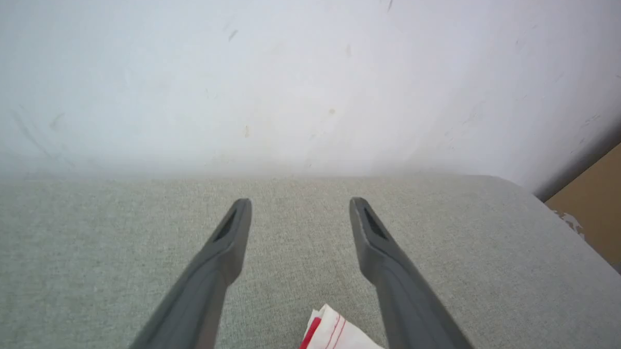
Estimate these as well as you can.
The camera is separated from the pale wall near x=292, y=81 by 35 cm.
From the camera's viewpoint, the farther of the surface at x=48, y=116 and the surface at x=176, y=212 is the surface at x=48, y=116.
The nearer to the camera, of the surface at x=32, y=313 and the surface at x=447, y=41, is the surface at x=32, y=313.
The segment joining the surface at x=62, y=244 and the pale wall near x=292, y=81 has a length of 29 cm.
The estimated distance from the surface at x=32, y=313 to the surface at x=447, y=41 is 50 cm.
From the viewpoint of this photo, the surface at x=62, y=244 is 18 cm away.
